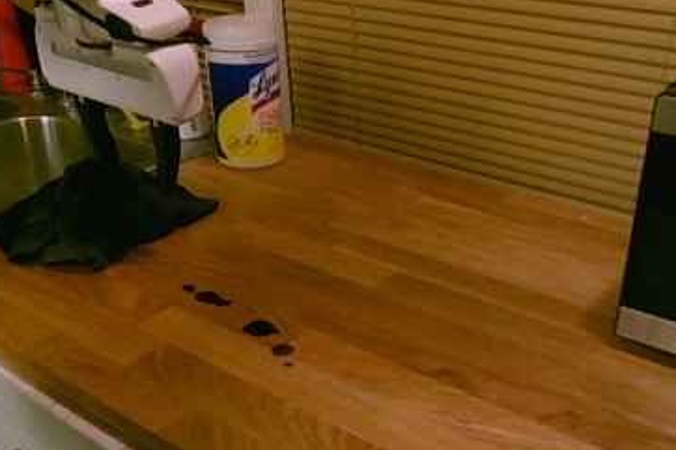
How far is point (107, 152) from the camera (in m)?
0.817
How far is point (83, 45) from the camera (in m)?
0.703
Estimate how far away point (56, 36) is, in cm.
73.7
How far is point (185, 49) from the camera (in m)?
0.692
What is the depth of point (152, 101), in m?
0.713
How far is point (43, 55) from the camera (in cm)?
76.3
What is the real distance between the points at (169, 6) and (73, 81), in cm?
15.2
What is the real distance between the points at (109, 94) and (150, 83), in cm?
6.8
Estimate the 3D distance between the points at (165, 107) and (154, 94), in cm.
1.6
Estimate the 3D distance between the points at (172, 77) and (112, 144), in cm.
17.8
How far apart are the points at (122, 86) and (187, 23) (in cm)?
9.5
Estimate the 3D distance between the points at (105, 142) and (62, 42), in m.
0.112
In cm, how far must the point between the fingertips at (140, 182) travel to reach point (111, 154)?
4.6
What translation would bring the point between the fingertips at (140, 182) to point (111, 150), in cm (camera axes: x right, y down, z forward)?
-3.3, -3.5, -0.1
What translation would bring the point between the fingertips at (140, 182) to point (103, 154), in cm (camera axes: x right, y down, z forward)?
-3.9, -3.0, -0.8
